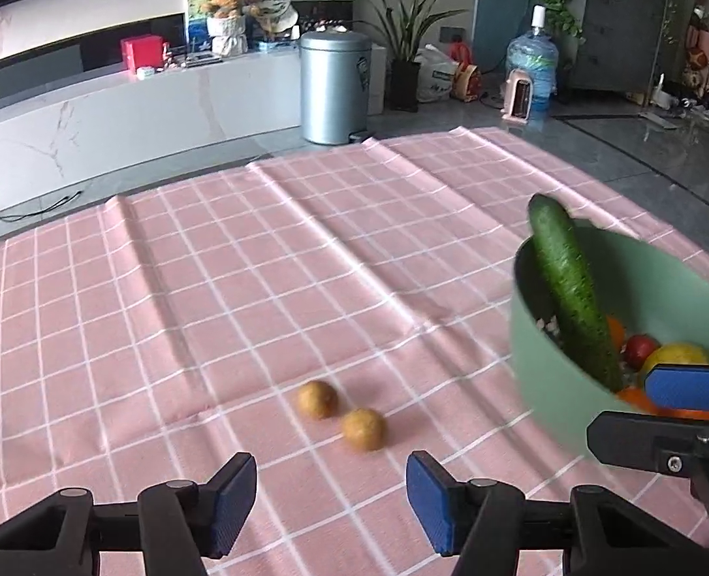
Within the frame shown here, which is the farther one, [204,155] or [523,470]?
[204,155]

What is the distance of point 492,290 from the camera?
16.06 inches

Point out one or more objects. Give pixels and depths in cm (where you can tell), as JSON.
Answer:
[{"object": "pink cloth", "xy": [132, 316], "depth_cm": 36.0}, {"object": "green colander bowl", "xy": [557, 394], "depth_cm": 25.3}, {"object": "grey bin", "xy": [333, 87], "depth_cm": 159.5}, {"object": "water bottle", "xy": [537, 71]}, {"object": "small red fruit", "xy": [642, 350]}, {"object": "cucumber", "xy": [570, 290], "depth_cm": 30.0}]

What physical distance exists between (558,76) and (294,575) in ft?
9.580

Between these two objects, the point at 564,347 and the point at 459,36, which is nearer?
the point at 564,347

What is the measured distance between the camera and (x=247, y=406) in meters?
0.297

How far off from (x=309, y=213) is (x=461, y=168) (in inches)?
9.37

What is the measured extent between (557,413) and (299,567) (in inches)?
6.67

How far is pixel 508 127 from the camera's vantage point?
2110 millimetres

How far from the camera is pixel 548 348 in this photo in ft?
0.792

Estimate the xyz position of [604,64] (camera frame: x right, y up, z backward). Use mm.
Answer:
(1590, 1466, -2585)

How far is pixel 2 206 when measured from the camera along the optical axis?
4.367ft

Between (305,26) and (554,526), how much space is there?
6.954ft

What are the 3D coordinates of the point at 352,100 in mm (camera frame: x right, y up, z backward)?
(-3, 667, -1643)

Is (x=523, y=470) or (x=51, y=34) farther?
(x=51, y=34)

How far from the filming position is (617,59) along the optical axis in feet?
8.617

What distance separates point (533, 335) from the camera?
0.255m

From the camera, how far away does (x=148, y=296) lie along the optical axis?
14.79 inches
